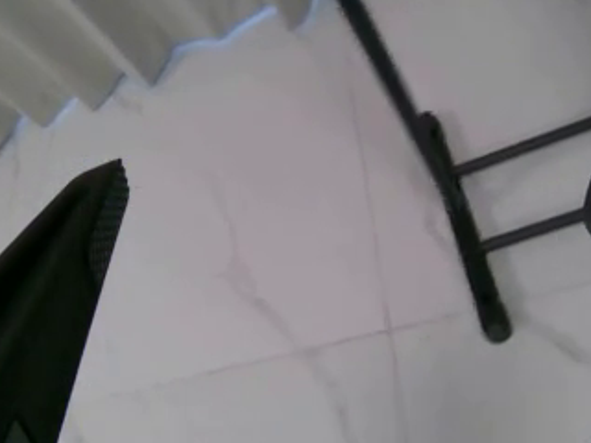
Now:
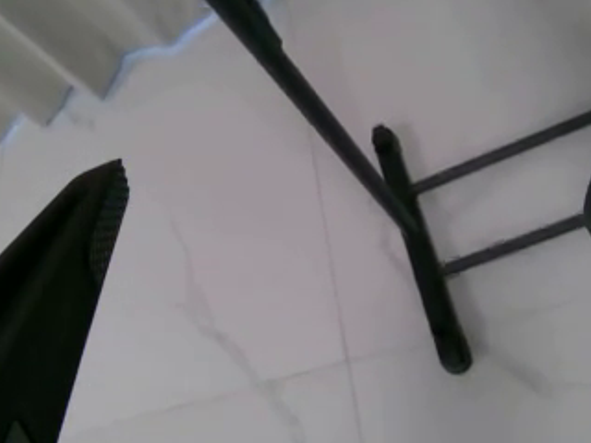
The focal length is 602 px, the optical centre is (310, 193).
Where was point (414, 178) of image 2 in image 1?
[457, 161]
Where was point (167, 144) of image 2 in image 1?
[214, 129]
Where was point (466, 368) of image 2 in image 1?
[506, 337]
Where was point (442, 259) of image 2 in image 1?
[483, 236]
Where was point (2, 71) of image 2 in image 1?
[61, 53]
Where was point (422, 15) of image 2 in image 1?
[467, 15]
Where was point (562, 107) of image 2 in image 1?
out of view
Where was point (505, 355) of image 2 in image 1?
[545, 326]
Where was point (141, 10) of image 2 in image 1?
[197, 2]
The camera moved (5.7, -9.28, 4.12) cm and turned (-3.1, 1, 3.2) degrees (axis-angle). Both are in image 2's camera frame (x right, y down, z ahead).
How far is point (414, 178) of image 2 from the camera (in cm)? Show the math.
Match in image 1: (457, 161)
Lens distortion: small
Corrected for the turn = (457, 161) rotated by (3.1, -1, -3.2) degrees = (444, 121)
Parallax in y = 121 - 178 = -57 px
Pixels from centre = 121 - 193 = -72 px
Depth = (focal length * move down - pixels from centre * move ahead) / parallax = (602 * (-9.28) - (-72) * 4.12) / (-57) = (-5586.56 - (-296.64)) / (-57) = -5289.92 / (-57) = 92.8 cm
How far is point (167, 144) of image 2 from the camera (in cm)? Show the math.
Match in image 1: (214, 129)
Lens distortion: small
Corrected for the turn = (214, 129) rotated by (3.1, -1, -3.2) degrees = (198, 101)
Parallax in y = 101 - 144 = -43 px
Pixels from centre = 101 - 193 = -92 px
Depth = (focal length * move down - pixels from centre * move ahead) / parallax = (602 * (-9.28) - (-92) * 4.12) / (-43) = (-5586.56 - (-379.04)) / (-43) = -5207.52 / (-43) = 121.1 cm
